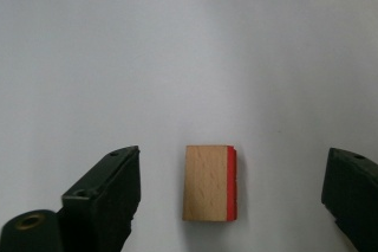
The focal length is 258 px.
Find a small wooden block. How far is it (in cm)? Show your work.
Position in the image: (209, 182)
Opposite edges: (210, 146), (210, 220)
Span in pixels = 220 - 146 = 74 px
Real span ~ 3.5 cm
Depth = focal length * real span / span in pixels = 258 * 3.5 / 74 = 12.2 cm
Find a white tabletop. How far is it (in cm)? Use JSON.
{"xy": [134, 71], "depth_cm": 15.8}
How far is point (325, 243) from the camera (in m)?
0.123
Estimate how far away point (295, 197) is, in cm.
13.0
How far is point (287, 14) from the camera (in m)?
0.161
